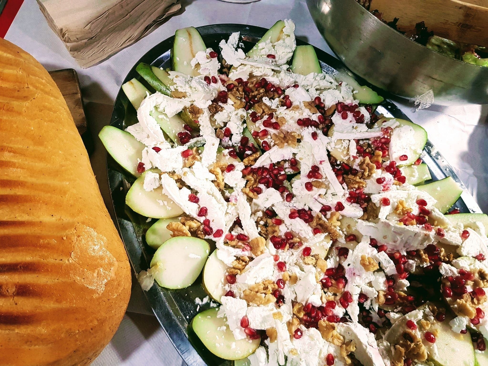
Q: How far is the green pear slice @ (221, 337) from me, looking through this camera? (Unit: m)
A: The camera is 0.398 m from the green pear slice @ (221, 337).
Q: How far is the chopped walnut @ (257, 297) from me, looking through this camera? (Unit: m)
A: The camera is 0.405 m from the chopped walnut @ (257, 297).
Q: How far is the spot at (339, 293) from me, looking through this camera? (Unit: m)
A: The camera is 0.432 m from the spot at (339, 293).
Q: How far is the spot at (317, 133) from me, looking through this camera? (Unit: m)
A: The camera is 0.488 m from the spot at (317, 133).
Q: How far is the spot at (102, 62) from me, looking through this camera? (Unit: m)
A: The camera is 0.553 m from the spot at (102, 62).
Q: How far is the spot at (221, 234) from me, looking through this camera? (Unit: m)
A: The camera is 0.433 m from the spot at (221, 234).
